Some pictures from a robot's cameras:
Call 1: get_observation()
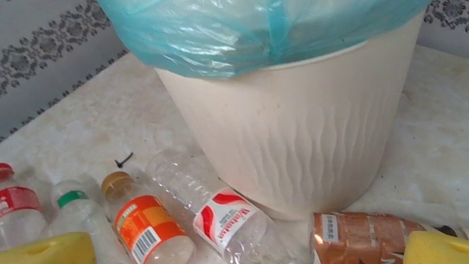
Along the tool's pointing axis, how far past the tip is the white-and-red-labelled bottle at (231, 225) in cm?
About 19.1 cm, forward only.

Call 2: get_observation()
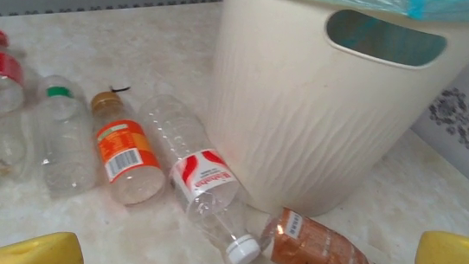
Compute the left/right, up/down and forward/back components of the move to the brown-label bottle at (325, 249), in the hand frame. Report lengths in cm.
Head 7.8 cm right, 19.1 cm down and 17.9 cm forward.

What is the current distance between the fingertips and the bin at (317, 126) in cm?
approx 21.9 cm

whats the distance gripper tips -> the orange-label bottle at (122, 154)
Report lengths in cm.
Close to 29.1 cm.

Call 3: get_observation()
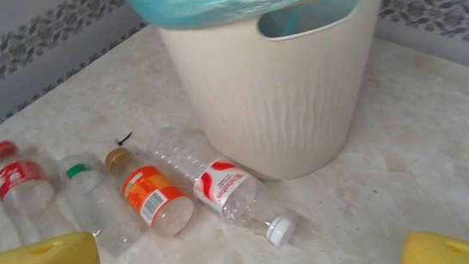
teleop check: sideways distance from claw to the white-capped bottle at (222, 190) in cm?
2.8 cm left.

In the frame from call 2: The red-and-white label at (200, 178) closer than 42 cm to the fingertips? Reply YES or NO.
YES.

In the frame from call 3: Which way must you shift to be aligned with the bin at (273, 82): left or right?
Pretty sure it's right.

